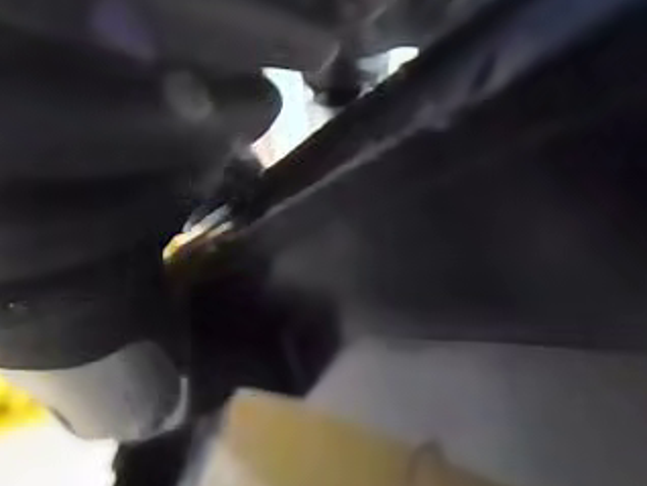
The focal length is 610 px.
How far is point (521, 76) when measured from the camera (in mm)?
67

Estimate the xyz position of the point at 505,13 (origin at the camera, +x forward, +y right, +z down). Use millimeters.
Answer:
(58, 17, -21)

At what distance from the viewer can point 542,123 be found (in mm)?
73

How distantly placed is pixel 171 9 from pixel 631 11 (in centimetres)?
3.7

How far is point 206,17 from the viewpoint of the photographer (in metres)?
0.054

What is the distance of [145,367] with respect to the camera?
8.4cm

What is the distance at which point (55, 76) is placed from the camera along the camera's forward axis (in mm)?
52

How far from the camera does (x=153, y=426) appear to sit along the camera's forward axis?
0.294ft

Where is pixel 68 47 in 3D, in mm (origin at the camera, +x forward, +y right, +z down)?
(52, -20, -15)

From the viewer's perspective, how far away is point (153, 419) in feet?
0.290

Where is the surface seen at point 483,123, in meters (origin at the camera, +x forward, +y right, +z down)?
(0.077, 0.020, -0.015)

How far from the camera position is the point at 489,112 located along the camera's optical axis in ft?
0.250

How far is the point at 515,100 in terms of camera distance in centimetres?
7.4
